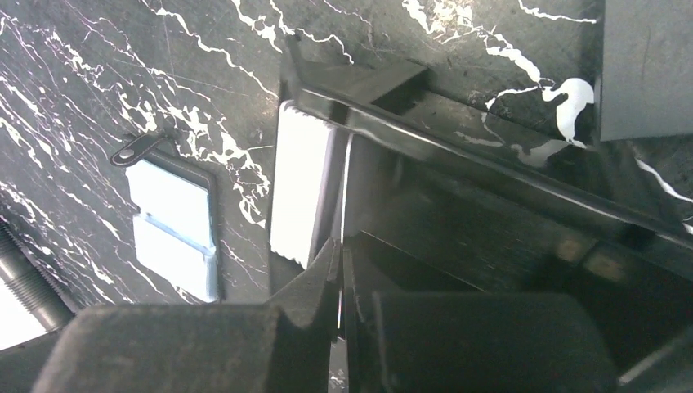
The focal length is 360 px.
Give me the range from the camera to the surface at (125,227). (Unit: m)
0.386
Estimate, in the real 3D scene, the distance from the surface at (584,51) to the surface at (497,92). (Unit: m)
0.036
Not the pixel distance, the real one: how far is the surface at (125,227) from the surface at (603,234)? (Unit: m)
0.428
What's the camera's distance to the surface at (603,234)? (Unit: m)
0.094
